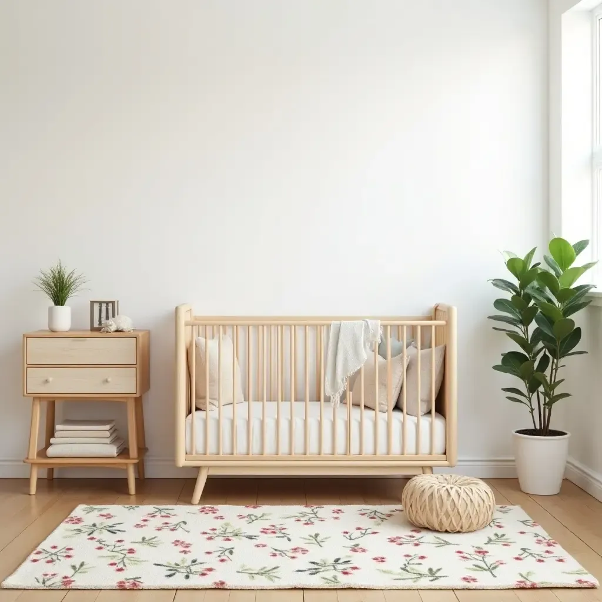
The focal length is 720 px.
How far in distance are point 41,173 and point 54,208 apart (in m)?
0.18

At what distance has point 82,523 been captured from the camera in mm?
2725

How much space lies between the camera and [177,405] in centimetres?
304

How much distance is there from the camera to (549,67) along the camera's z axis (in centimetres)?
354

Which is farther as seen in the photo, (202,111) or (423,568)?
(202,111)

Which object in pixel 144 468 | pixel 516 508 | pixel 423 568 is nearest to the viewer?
pixel 423 568

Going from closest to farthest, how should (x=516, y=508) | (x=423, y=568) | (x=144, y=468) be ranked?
(x=423, y=568)
(x=516, y=508)
(x=144, y=468)

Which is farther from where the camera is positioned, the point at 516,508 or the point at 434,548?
the point at 516,508

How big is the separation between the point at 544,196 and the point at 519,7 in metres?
0.94

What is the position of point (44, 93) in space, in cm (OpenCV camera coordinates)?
(-125, -102, 350)

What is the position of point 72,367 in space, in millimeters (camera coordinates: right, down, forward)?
(-1015, 296, 3172)

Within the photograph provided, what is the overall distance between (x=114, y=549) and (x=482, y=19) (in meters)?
2.92

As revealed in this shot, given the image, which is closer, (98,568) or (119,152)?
(98,568)

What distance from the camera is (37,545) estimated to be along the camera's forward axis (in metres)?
2.51

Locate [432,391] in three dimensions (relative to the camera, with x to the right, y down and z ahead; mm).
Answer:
(564, 390, 3070)

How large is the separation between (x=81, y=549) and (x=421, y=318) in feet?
6.19

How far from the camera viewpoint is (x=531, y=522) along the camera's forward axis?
9.05ft

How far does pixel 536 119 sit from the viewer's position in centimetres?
356

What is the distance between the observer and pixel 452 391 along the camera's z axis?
307 cm

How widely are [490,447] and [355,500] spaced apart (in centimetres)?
83

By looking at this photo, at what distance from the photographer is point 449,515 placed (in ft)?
8.40

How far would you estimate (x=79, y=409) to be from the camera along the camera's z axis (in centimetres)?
354

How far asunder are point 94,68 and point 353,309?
1.73 meters
